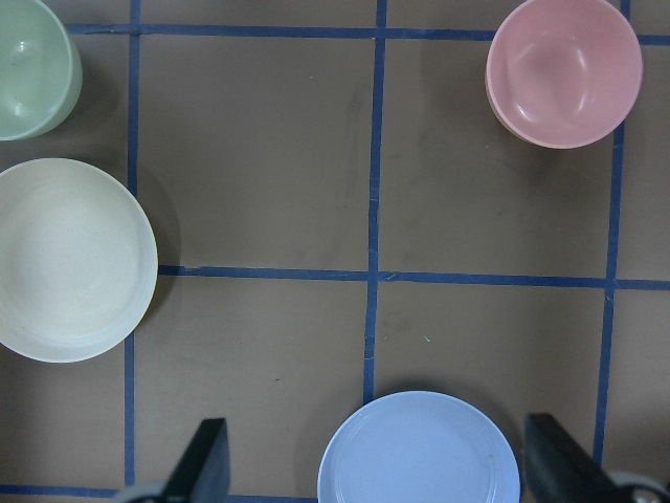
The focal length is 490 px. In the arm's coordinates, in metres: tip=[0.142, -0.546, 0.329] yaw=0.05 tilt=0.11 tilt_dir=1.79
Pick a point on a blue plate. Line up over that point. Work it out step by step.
Blue plate: at (418, 447)
Going straight down, the gripper lands at: (357, 308)
Error right in the image ≈ 0.060 m
Error up in the image ≈ -0.145 m
Image right, in the arm's axes = (cos(yaw), sin(yaw)) = (cos(0.05), sin(0.05)) = (0.999, 0.050)
Image up, in the arm's axes = (-sin(yaw), cos(yaw)) = (-0.050, 0.999)
Move = error right × image right + error up × image up = 0.060 × (0.999, 0.050) + (-0.145) × (-0.050, 0.999) = (0.067, -0.142) m
Target = tip + move = (0.142, -0.546) + (0.067, -0.142) = (0.209, -0.688) m
Length of the move = √(0.067² + (-0.142)²) = 0.157 m
Lined up to begin with (within 0.02 m)? 0.157 ≥ 0.02, so no
